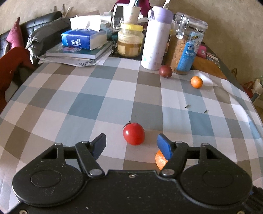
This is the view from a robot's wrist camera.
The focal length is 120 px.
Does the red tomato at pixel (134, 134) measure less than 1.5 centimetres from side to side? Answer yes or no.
No.
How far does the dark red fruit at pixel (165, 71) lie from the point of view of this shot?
Approx. 32.7 centimetres.
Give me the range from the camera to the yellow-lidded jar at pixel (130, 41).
Approx. 36.0 centimetres.
